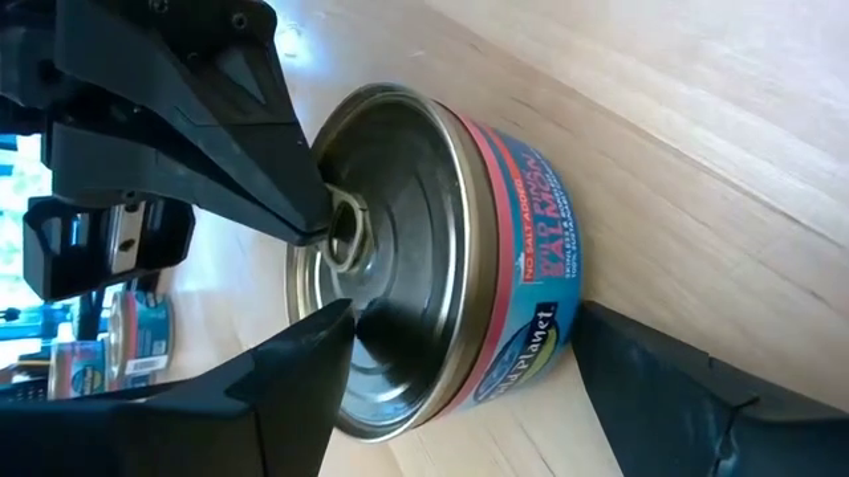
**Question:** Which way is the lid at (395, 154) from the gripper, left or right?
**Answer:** Left.

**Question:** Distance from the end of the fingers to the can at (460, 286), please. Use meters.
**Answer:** 0.030 m.

